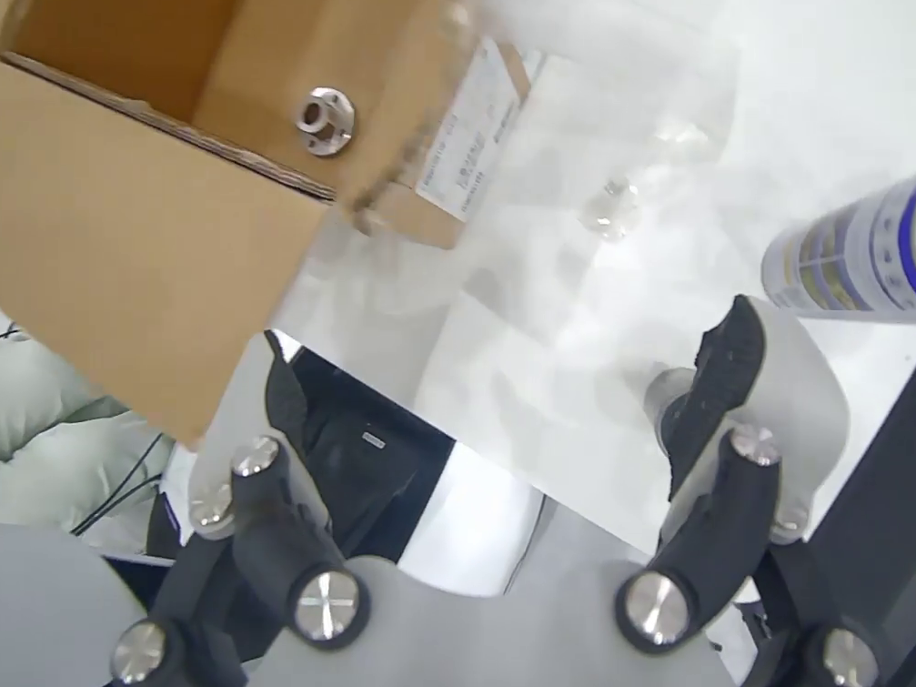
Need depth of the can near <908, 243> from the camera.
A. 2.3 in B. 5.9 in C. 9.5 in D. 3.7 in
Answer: B
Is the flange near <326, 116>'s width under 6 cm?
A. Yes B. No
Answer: A
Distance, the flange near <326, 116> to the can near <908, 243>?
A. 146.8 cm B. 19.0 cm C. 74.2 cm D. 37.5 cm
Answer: D
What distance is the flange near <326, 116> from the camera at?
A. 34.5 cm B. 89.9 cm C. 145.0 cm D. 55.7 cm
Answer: A
